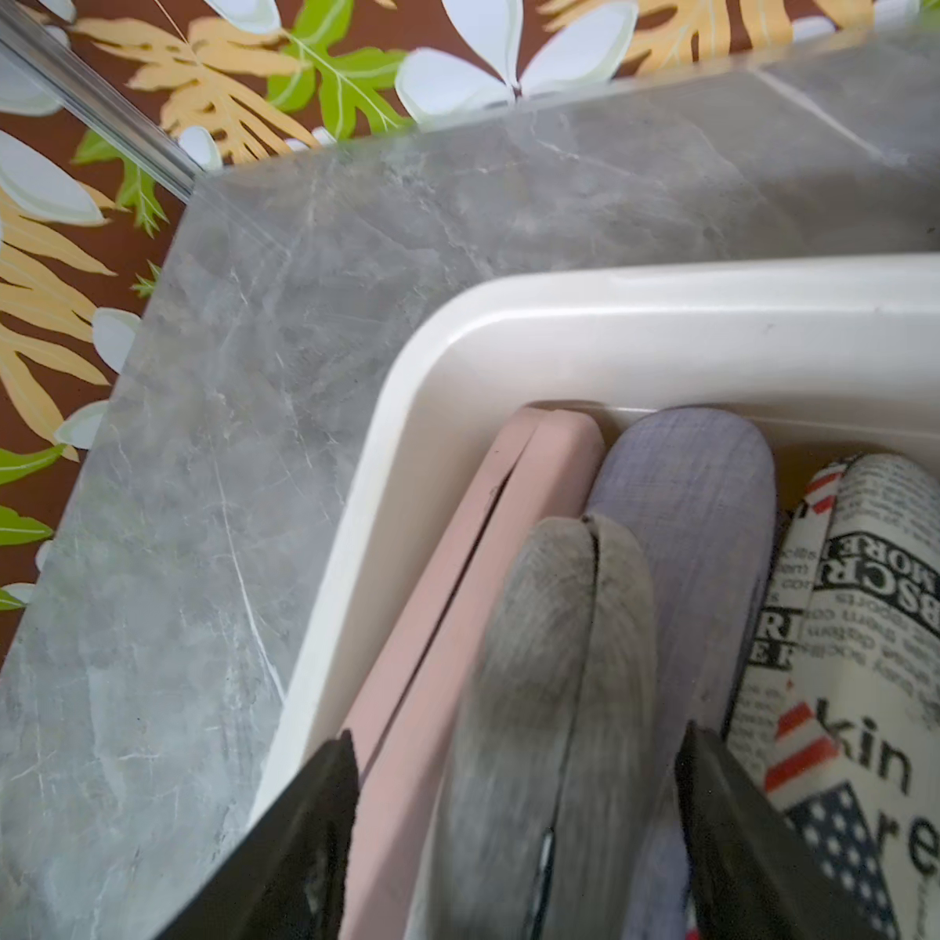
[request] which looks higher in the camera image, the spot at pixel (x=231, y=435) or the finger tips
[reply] The spot at pixel (x=231, y=435)
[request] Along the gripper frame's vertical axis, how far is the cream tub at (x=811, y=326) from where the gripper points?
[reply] Up 6.1 centimeters
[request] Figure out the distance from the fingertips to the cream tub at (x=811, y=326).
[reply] 11.0 centimeters
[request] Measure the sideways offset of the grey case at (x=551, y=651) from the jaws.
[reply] Right 0.9 centimeters
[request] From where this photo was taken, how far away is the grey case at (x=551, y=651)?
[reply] 10.2 centimeters
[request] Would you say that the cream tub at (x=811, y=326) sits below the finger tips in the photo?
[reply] No
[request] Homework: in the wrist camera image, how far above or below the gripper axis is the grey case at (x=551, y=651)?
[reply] Up 1.3 centimeters
